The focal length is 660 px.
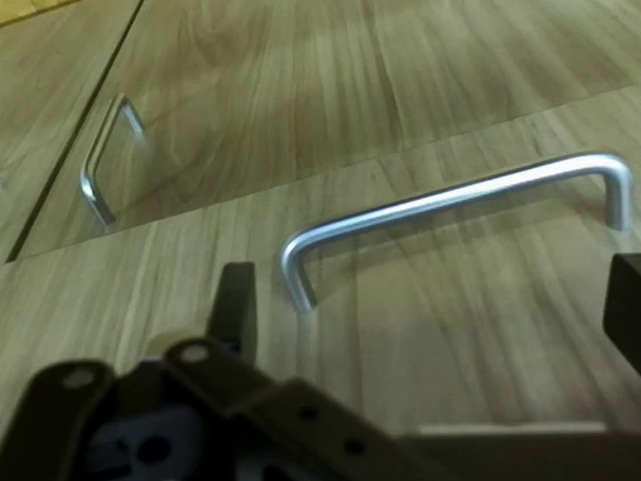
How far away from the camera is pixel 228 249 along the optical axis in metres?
0.270

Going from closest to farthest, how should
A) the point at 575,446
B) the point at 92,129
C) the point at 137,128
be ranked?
the point at 575,446
the point at 137,128
the point at 92,129

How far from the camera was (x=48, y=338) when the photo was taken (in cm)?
26.2

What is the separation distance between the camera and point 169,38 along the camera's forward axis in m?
0.571

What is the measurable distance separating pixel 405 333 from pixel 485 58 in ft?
0.713

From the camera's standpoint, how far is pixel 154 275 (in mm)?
271

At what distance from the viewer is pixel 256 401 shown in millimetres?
96

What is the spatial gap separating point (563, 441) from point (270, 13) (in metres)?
0.500

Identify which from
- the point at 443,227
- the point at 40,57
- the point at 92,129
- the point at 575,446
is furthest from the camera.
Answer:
the point at 40,57

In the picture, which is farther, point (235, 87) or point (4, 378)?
point (235, 87)

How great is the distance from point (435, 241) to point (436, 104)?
5.10 inches

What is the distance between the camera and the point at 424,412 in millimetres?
185

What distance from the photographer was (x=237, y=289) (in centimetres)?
14.5

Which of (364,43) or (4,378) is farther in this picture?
(364,43)

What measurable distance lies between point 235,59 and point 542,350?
358mm

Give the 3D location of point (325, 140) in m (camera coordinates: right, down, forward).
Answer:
(0.003, -0.054, 0.350)

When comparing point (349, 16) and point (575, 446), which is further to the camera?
point (349, 16)

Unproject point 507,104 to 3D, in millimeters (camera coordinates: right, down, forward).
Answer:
(93, -67, 324)

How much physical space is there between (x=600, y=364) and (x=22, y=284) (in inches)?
9.50

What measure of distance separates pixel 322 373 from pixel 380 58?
0.260 m

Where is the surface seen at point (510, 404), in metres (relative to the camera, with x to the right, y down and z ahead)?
(0.051, 0.044, 0.180)

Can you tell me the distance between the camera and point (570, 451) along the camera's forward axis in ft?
0.304

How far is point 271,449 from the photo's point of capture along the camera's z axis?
89 mm
